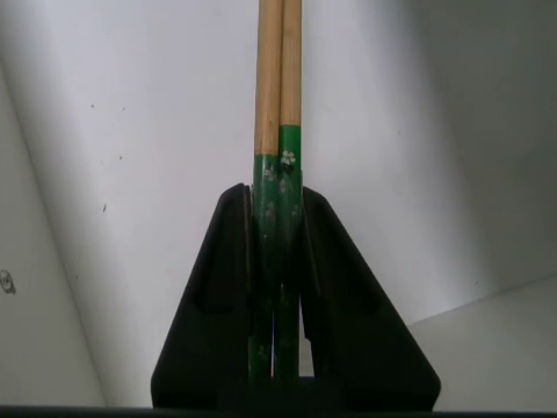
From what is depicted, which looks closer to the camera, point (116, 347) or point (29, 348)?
point (29, 348)

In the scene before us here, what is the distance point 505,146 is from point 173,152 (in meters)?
0.213

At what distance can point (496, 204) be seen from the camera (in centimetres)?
25.7

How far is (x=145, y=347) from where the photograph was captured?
0.729ft

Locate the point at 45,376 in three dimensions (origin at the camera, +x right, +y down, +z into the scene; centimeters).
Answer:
(-10.9, 7.9, 16.6)

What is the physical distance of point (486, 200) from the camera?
0.841 feet

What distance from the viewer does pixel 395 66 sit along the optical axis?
9.90 inches

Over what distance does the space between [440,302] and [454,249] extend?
0.035 metres

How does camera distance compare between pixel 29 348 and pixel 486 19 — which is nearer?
pixel 29 348

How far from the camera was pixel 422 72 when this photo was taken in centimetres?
25.5

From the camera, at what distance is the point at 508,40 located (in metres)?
0.264

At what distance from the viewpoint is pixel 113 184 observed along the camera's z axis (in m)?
0.218

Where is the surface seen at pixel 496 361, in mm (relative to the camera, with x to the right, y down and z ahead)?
(117, 83, 216)

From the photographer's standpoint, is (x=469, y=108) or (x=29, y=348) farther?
(x=469, y=108)

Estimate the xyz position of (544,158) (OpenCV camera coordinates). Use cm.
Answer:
(17.3, -3.3, 26.3)

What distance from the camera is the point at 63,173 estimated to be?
0.712ft

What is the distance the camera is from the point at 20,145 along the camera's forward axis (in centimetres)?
20.7

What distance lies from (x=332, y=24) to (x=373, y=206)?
0.387 feet

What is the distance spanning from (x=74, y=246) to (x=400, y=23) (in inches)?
9.86
